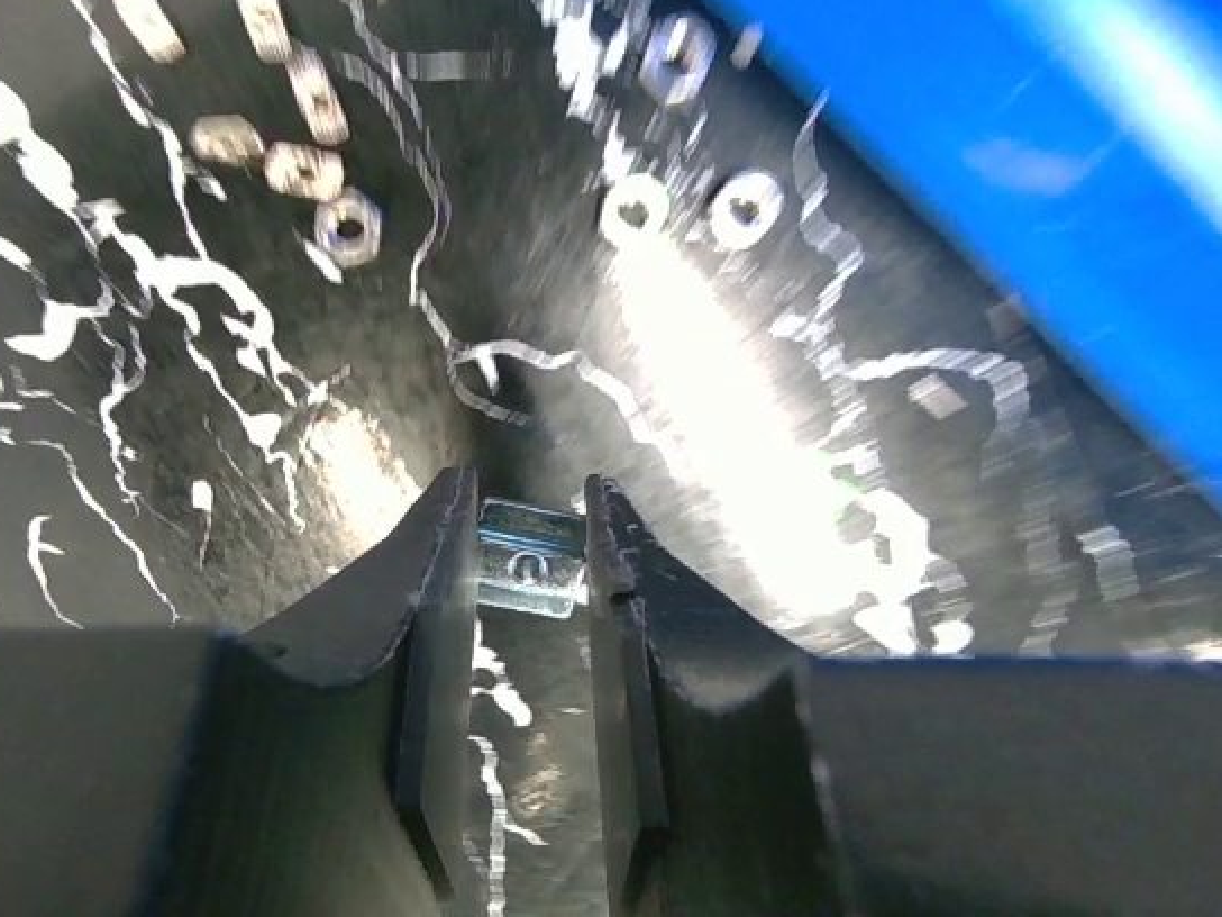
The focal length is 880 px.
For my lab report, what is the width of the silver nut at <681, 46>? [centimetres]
1.3 cm
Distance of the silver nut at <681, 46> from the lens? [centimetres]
About 18.5 cm from the camera.
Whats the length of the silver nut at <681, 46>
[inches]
It's 0.8 in long.
